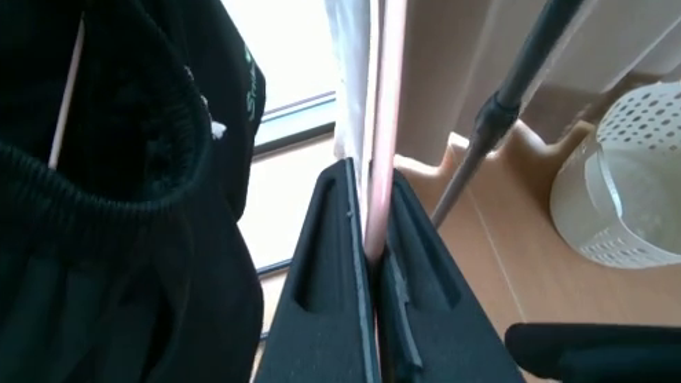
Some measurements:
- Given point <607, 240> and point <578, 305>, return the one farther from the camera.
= point <578, 305>
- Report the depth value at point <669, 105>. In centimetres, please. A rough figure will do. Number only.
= 102
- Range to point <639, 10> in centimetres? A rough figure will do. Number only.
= 73
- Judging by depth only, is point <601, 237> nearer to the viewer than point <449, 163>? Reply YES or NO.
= YES
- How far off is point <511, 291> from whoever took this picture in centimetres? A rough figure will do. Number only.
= 115
